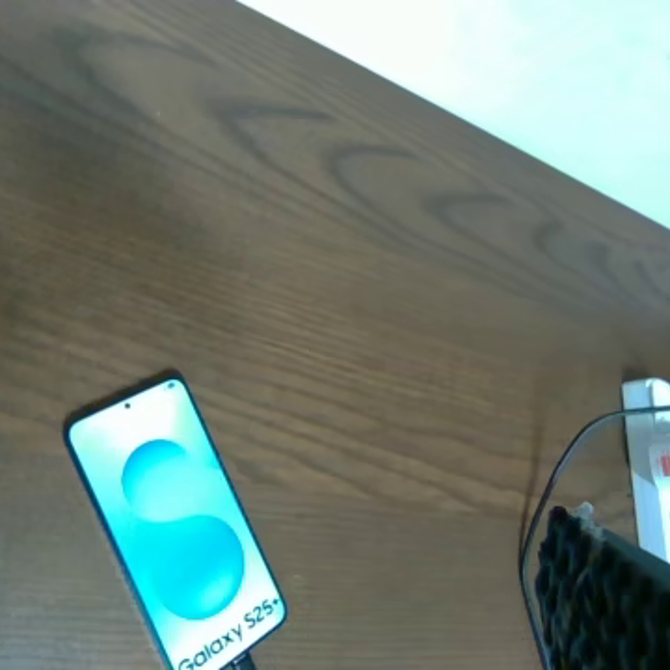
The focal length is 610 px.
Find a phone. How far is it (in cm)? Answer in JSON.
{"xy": [134, 434], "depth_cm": 33.1}
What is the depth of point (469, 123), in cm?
56.1
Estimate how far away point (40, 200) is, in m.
0.344
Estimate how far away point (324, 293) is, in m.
0.430
